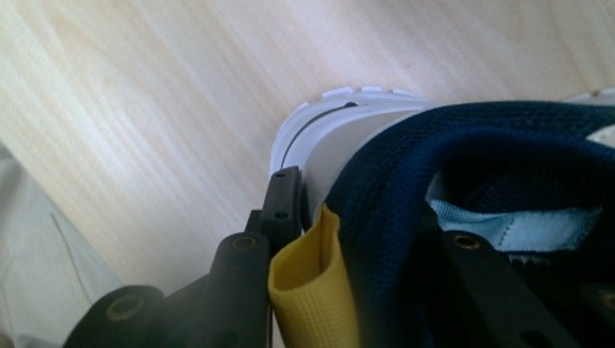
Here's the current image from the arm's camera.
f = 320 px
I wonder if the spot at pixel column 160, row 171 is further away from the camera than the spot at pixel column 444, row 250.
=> yes
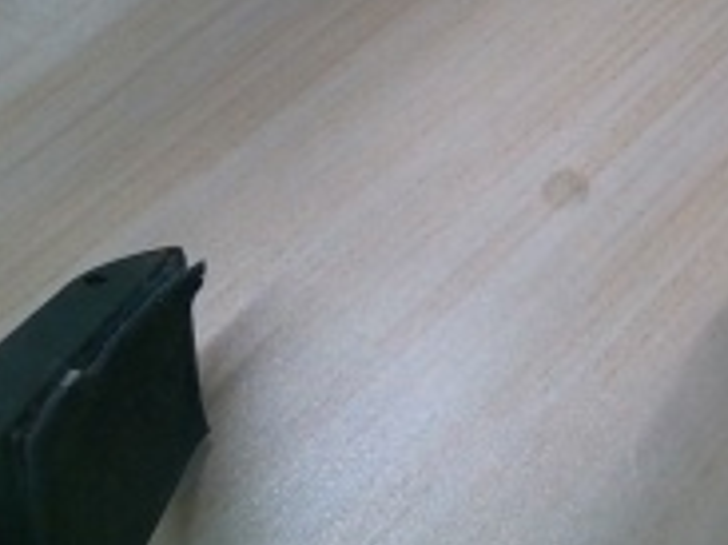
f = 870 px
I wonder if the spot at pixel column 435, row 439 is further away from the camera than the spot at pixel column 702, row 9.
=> no
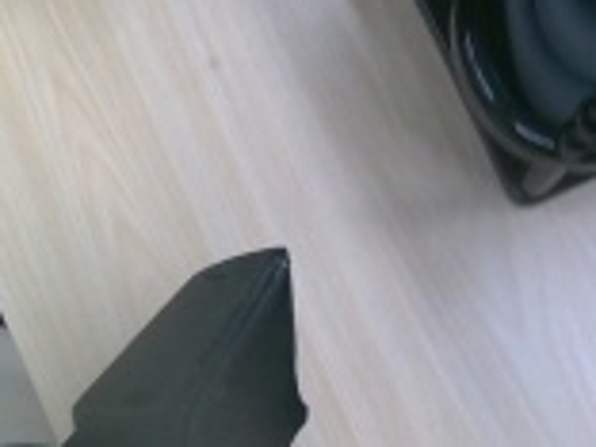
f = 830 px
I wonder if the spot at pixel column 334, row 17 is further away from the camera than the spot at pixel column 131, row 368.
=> yes
